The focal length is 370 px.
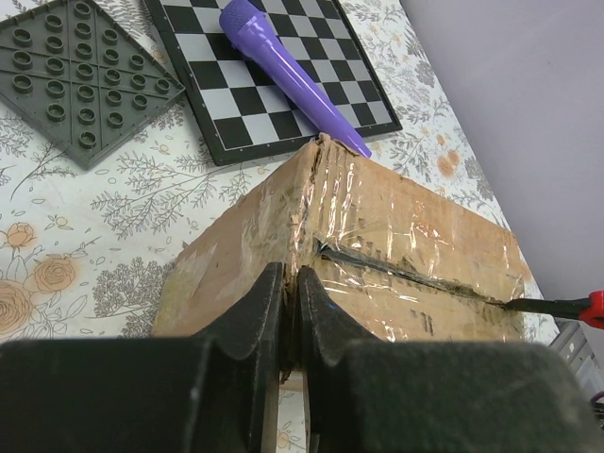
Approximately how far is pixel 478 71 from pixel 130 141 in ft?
2.116

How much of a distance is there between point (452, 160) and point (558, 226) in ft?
0.750

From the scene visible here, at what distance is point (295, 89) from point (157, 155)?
17.4 centimetres

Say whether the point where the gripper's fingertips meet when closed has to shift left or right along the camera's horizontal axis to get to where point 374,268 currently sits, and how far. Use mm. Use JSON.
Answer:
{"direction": "right", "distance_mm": 37}

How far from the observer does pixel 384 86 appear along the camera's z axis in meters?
0.604

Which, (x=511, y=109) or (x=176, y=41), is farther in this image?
(x=511, y=109)

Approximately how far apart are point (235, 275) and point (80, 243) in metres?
0.198

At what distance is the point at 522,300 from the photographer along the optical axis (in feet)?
0.668

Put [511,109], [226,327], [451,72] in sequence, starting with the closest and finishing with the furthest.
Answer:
[226,327] < [511,109] < [451,72]

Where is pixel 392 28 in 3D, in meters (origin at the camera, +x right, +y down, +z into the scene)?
(0.180, -0.371, 0.677)

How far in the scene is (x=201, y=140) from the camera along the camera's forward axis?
0.393 m

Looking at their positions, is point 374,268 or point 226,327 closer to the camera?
point 226,327

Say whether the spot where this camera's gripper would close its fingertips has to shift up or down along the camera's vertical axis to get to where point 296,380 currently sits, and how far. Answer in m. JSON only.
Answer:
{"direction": "down", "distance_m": 0.034}

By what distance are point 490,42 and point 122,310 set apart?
73.8cm

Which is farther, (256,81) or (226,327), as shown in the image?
(256,81)

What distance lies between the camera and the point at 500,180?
709 mm

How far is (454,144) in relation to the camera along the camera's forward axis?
2.170ft

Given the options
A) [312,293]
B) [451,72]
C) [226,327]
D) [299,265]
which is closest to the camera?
[226,327]

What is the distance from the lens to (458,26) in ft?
2.302

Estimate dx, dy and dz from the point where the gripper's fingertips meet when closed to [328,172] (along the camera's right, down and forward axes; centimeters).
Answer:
(1.7, -4.4, 1.9)

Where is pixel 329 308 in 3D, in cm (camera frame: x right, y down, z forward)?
(0.9, 2.1, 9.8)

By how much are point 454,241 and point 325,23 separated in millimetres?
463

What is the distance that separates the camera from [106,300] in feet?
0.981

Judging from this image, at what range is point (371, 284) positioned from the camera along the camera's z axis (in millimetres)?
163

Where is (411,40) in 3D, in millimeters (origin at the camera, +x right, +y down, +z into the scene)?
(225, -364, 703)

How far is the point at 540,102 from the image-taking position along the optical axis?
0.630 m

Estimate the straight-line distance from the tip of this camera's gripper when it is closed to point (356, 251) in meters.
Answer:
0.032
